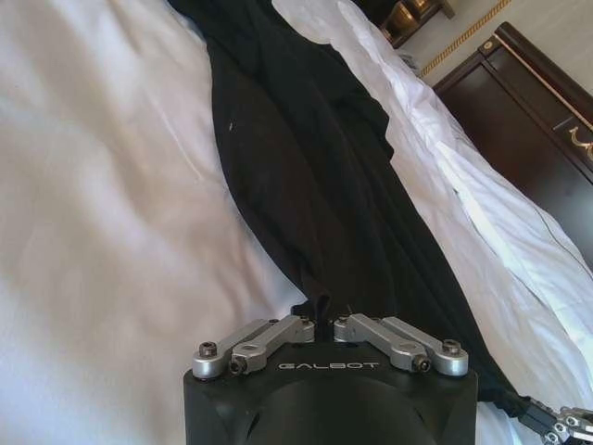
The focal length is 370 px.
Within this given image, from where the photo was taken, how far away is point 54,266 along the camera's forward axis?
146 millimetres

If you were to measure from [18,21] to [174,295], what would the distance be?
180 millimetres

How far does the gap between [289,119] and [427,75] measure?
2405 millimetres

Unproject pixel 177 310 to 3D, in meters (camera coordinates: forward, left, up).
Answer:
(0.174, 0.058, -0.039)

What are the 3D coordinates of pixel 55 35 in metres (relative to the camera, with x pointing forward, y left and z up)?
(0.219, 0.146, 0.116)

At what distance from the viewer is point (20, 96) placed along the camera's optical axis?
0.583ft

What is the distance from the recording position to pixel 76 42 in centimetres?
22.8

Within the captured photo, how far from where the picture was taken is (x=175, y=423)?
14.6cm

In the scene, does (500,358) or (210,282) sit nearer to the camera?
(210,282)

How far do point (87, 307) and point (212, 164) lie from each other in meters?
0.136

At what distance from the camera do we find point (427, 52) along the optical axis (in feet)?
8.078

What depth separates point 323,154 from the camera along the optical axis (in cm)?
35.9

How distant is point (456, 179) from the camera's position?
1.010 meters

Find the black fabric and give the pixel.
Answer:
(306, 158)

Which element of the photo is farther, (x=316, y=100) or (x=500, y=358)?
(x=500, y=358)

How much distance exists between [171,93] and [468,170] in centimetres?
94.7

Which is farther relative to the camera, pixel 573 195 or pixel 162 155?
pixel 573 195

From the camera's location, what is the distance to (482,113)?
6.691 feet
